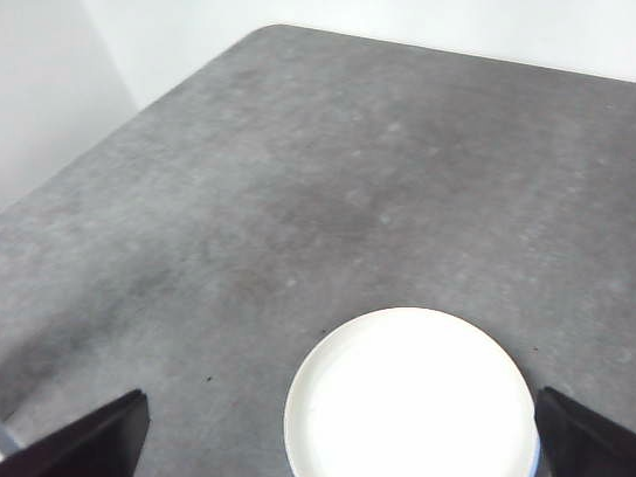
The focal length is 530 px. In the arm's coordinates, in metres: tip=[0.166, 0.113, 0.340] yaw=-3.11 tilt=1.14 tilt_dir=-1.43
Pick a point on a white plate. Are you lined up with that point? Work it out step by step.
White plate: pixel (410, 426)
Where the gripper would land if lowered straight down: below the image
Error right in the image ≈ -0.008 m
Error up in the image ≈ 0.155 m
Image right, in the arm's axes = (cos(yaw), sin(yaw)) = (cos(-3.11), sin(-3.11)) = (-1.000, -0.032)
Image up, in the arm's axes = (-sin(yaw), cos(yaw)) = (0.032, -1.000)
Move = error right × image right + error up × image up = -0.008 × (-1.000, -0.032) + 0.155 × (0.032, -1.000) = (0.013, -0.155) m
New position = tip + move = (0.166, 0.113) + (0.013, -0.155) = (0.179, -0.042) m
Distance to move = √(0.013² + (-0.155)²) = 0.156 m
Lined up (within 0.02 m)? 0.156 ≥ 0.02, so no
